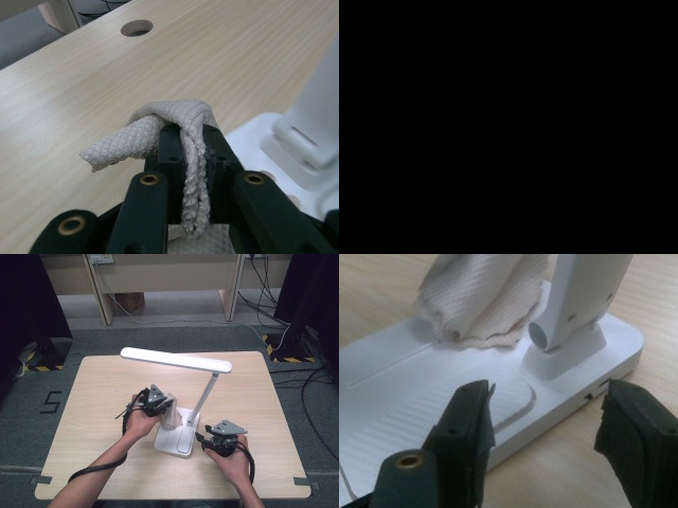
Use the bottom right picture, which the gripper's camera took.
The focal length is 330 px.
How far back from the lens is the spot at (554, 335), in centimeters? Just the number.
14
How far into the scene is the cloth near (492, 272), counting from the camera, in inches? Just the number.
7
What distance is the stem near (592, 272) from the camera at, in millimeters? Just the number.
102
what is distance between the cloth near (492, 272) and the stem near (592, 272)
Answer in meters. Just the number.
0.08
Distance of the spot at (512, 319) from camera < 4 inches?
No
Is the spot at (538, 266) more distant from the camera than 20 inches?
No
